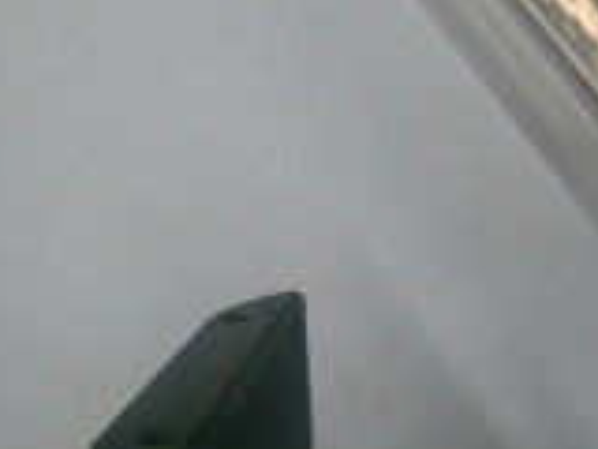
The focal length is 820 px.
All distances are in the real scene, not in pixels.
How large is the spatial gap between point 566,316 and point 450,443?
0.030 metres

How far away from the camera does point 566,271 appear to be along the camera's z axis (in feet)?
0.457

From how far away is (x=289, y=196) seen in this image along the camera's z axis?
0.150 meters

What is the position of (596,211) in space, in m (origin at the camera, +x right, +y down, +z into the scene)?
(0.054, -0.003, 0.142)

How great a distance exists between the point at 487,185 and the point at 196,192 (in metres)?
0.052

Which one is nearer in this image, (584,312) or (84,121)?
(584,312)

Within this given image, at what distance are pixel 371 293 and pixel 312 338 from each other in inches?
0.51

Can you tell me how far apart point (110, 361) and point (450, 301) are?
0.059 m

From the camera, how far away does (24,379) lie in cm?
14.6

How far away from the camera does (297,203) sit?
0.491ft

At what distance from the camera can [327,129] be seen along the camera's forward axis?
0.153 m

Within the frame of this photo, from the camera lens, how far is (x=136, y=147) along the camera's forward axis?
0.157m

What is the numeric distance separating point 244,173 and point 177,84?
0.022m

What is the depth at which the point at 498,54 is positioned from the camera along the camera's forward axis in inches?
6.05

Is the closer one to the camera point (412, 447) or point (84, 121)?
point (412, 447)

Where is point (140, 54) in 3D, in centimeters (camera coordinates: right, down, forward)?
(-2.8, -3.1, 16.2)

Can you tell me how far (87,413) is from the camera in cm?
14.3

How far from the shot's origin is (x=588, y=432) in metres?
0.130

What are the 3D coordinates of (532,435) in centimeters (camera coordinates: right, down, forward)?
(3.9, 3.6, 13.2)
